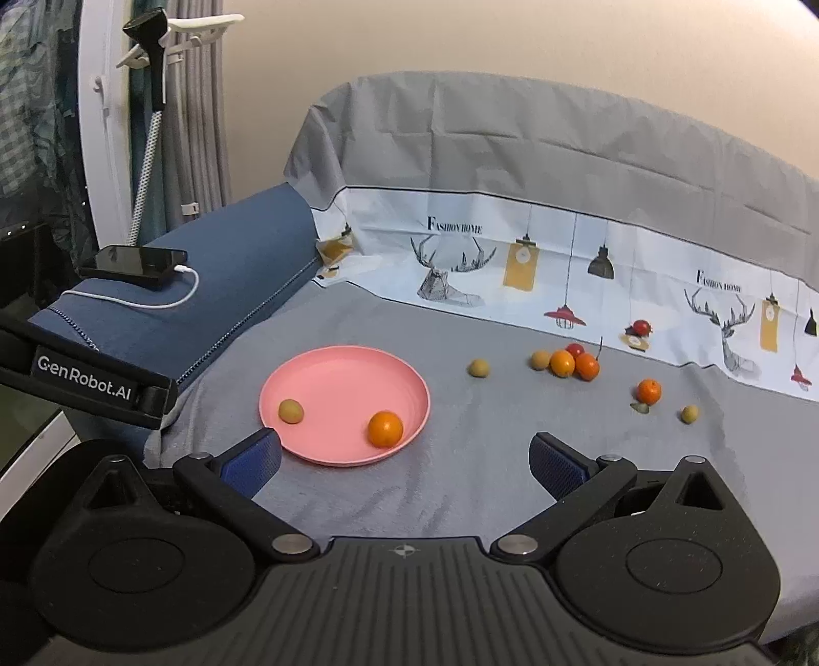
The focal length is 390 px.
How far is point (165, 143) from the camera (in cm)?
71.5
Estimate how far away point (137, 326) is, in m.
0.352
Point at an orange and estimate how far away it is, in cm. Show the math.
Location: (385, 429)
Edges: (367, 429), (403, 429)
Size in the image = 403 − 367 = 36 px
Physical size ≈ 3.8 cm
Distance from the camera = focal length × physical size ÷ size in the image = 390 × 3.8 ÷ 36 = 41.2 cm
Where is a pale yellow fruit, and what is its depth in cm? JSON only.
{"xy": [479, 368], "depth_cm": 52.1}
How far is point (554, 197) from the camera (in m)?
0.685
